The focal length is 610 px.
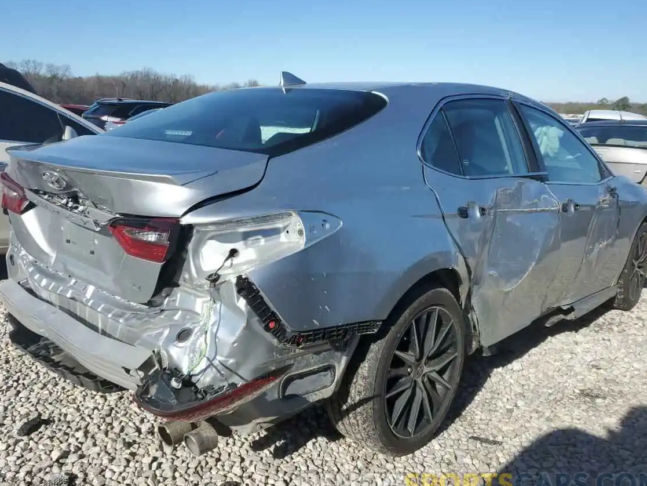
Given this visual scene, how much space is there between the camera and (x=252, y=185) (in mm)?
2154

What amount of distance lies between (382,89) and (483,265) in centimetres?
102

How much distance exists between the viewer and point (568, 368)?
4.05m

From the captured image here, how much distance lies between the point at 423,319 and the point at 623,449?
4.11 feet

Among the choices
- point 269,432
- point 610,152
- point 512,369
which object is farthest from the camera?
point 610,152

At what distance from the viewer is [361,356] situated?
8.26 feet

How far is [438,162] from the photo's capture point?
292 cm

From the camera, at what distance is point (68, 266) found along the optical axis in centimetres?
255

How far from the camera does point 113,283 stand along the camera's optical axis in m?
2.31

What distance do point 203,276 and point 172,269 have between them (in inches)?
5.3

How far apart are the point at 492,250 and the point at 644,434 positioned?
1.26 metres

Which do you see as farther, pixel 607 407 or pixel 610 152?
pixel 610 152

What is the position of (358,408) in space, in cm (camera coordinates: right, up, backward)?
(15, -70, -258)

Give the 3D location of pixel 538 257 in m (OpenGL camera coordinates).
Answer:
(1.21, -0.08, -3.46)

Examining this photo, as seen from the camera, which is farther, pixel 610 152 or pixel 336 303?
pixel 610 152

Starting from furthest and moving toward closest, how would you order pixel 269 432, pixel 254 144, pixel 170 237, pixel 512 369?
pixel 512 369 → pixel 269 432 → pixel 254 144 → pixel 170 237

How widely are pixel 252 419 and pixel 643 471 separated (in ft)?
6.29

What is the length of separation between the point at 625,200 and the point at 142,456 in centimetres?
379

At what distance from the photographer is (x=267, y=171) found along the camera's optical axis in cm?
223

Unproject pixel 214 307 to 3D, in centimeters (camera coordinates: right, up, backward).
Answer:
(-38, -22, -209)

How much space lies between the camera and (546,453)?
2990 mm

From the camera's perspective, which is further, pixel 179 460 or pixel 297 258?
pixel 179 460

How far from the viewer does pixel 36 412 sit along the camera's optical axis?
9.89 ft
